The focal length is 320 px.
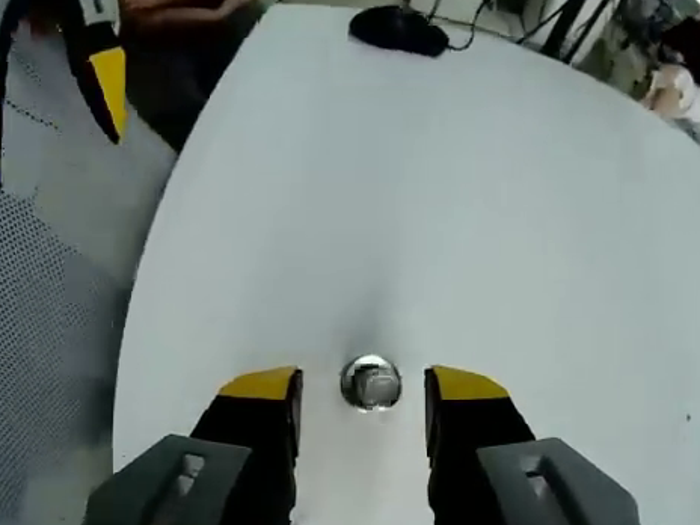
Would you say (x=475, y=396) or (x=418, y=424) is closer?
(x=475, y=396)

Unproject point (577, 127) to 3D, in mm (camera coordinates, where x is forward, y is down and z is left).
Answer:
(287, -154, -275)

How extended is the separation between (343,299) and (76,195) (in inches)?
8.73

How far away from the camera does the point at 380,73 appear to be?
289 millimetres

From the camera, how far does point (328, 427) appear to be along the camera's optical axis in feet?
0.633

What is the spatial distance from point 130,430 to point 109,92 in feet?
0.765

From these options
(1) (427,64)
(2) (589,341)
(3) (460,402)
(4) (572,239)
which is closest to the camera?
(3) (460,402)

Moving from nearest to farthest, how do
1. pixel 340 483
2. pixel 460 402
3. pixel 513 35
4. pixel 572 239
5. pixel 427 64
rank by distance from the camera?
pixel 460 402 → pixel 340 483 → pixel 572 239 → pixel 427 64 → pixel 513 35

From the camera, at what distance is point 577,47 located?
1057mm

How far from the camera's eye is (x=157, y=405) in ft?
0.619

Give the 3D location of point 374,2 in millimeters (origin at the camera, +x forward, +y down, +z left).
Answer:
(1480, -1589, -160)

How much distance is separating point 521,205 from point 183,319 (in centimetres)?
29.0

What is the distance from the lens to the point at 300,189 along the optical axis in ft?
0.801

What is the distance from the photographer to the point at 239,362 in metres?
0.203

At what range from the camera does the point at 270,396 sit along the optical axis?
90 millimetres

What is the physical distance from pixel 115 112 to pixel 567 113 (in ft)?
1.443

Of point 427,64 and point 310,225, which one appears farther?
point 427,64

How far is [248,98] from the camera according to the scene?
0.273 metres

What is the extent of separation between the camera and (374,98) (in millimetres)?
277

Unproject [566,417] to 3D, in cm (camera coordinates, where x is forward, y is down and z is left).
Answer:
(19.5, 13.2, -17.5)

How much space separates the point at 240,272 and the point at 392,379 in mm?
136

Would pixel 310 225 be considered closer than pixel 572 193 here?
Yes

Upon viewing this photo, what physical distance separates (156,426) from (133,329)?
77mm
